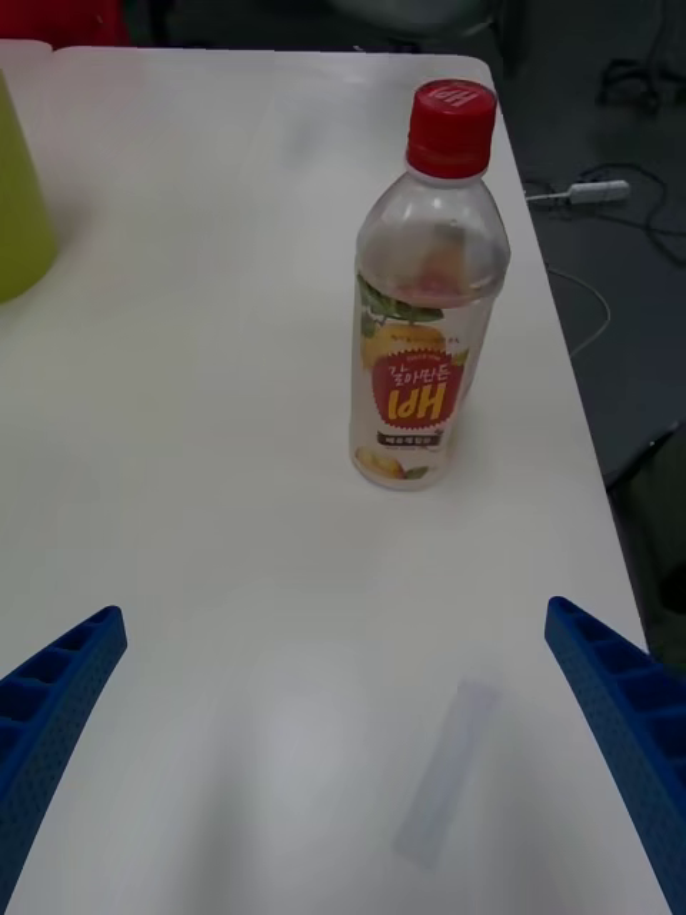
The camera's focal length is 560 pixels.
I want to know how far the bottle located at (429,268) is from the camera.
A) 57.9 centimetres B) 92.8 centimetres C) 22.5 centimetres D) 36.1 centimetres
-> C)
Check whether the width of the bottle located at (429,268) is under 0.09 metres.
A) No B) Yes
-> B)
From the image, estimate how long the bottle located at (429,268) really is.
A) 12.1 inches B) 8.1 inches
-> B)
